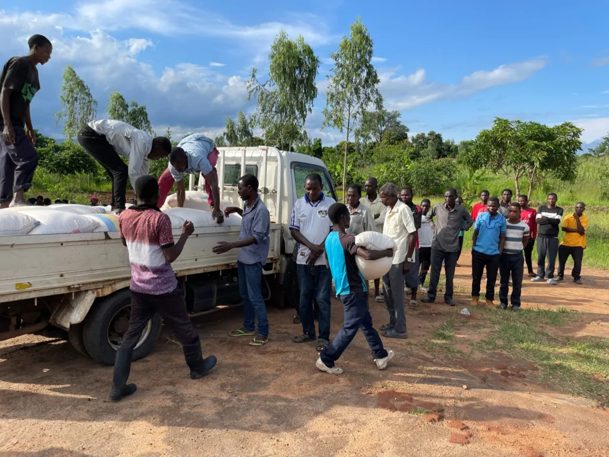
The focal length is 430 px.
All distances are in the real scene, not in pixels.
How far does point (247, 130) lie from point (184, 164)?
2087 centimetres

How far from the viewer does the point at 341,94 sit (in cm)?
1505

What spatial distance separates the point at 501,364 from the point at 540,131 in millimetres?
11480

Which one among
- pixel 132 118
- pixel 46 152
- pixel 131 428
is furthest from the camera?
pixel 132 118

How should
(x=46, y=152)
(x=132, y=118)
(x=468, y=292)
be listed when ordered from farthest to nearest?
(x=132, y=118) → (x=46, y=152) → (x=468, y=292)

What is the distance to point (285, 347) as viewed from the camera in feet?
15.0

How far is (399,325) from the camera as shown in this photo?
503cm

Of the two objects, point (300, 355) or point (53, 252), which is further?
point (300, 355)

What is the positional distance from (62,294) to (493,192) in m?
21.3

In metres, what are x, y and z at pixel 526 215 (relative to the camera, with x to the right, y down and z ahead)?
(4.44, -0.26, 8.55)

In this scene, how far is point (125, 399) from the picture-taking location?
3.31 m

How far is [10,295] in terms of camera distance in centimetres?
302

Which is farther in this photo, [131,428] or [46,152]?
[46,152]

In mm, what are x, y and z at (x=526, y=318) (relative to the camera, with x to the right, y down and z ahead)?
(3138, 1264, 6043)

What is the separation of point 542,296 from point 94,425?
7.38 meters

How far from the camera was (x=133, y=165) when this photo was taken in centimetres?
419

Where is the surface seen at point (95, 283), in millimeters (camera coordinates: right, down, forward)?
(-1726, 454, 3533)

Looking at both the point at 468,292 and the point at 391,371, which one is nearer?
the point at 391,371

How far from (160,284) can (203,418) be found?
102 cm

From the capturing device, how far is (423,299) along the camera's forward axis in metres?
6.78

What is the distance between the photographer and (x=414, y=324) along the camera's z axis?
18.4 ft

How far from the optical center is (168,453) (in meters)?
2.65

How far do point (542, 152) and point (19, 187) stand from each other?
1354cm
